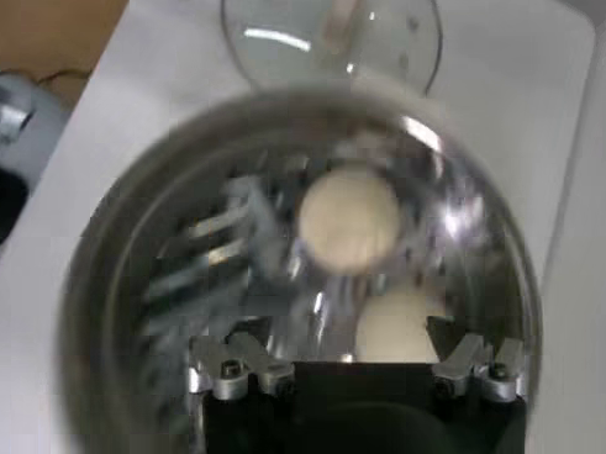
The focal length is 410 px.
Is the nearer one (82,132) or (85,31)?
(82,132)

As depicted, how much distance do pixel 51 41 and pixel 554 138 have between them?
1.260 metres

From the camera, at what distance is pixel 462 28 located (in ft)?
1.808

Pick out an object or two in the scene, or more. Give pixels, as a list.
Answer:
- steamer (119,273)

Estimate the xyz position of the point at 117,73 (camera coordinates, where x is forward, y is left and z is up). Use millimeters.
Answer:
(480, 212, 177)

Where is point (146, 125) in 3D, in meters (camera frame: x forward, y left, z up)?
(0.477, 0.179, 0.117)

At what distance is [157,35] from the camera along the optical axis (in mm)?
490

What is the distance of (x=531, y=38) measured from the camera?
567mm

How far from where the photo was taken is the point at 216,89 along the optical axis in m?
0.492

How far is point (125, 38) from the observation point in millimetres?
485

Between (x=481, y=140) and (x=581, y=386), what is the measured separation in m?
0.324

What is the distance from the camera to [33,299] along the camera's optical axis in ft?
1.453

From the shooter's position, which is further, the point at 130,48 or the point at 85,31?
the point at 85,31

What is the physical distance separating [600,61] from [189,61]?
0.568 metres

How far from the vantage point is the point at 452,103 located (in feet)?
1.765

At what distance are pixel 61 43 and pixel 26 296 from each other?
0.983 metres

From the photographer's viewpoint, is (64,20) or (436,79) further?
(64,20)

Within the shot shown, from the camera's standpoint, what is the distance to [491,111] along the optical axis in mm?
546
